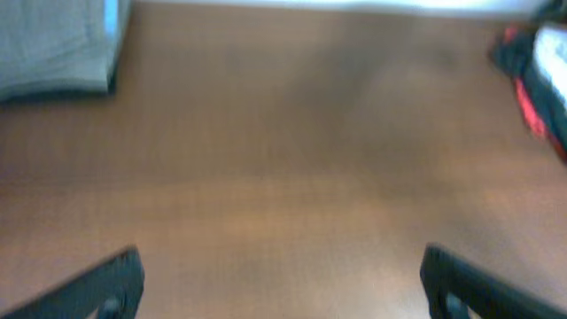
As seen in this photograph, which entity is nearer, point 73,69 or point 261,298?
point 261,298

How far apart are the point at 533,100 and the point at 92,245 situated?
2.631 ft

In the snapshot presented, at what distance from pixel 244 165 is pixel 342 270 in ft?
0.635

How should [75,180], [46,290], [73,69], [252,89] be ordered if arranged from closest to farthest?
[46,290] < [75,180] < [73,69] < [252,89]

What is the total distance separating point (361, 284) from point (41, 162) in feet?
1.431

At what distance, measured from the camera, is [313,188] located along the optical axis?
1.361 ft

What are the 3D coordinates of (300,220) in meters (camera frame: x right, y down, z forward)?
(0.021, 0.081, 0.388)

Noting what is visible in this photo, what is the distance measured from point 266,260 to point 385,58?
0.463 m

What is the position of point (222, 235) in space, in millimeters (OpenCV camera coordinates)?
(-78, 94, 361)

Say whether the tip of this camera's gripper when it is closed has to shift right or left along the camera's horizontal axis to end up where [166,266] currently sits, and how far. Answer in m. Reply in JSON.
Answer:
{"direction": "left", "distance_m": 0.137}

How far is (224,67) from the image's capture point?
49.9 cm

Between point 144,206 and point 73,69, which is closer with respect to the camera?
point 144,206

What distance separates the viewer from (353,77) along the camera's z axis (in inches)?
21.32

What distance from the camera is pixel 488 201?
17.97 inches

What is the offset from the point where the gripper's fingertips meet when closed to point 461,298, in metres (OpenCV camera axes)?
(0.047, 0.002, -0.021)

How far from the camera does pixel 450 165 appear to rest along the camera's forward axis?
1.573ft

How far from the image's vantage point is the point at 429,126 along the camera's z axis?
51.5 cm

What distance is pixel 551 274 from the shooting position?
0.413 meters

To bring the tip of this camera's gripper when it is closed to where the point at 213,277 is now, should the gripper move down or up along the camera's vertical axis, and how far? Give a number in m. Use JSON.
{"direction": "down", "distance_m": 0.104}

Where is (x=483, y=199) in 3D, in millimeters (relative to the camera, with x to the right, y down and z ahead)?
(318, 63, 457)

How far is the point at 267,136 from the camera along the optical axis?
0.446m

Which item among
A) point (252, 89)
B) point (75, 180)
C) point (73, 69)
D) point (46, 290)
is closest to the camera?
point (46, 290)

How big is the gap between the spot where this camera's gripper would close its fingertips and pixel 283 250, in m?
0.281

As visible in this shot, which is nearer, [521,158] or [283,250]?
[283,250]

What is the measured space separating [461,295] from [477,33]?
0.830 m

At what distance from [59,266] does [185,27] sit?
16.78 inches

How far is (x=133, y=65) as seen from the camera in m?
0.468
